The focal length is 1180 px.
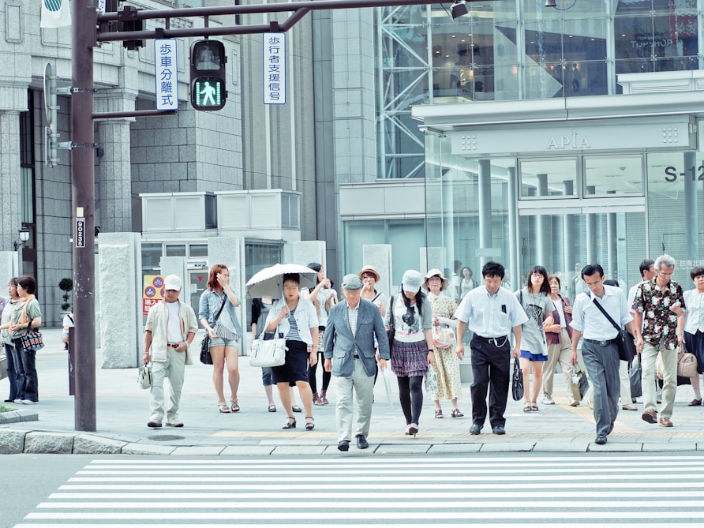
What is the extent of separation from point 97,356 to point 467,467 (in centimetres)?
1561

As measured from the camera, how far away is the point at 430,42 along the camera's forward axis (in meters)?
46.9

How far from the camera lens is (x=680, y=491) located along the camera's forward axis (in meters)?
8.71

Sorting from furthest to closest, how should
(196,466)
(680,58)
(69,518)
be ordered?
(680,58) > (196,466) > (69,518)

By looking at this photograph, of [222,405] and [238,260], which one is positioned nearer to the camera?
[222,405]

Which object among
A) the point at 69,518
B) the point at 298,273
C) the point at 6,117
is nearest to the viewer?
the point at 69,518

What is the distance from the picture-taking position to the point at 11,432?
12.0 metres

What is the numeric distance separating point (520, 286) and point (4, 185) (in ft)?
91.4

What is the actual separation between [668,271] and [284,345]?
4086 mm

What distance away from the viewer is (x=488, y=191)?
18411mm

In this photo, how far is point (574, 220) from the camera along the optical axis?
712 inches

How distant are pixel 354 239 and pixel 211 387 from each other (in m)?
29.2

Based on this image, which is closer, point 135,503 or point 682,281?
point 135,503

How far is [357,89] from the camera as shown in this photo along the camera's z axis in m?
50.5

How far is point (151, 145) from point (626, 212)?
3129 centimetres

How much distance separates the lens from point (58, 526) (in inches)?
311

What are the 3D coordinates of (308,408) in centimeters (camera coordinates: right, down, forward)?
(-47, 156, 1274)

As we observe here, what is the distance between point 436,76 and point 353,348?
116 ft

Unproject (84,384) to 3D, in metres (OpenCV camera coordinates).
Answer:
(-2.79, 1.26, 12.26)

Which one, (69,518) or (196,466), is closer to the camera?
(69,518)

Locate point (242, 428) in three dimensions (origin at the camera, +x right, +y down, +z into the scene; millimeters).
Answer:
(-1195, 1795, 12872)

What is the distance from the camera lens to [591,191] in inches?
702

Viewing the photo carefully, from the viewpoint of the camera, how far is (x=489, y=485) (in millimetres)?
9128
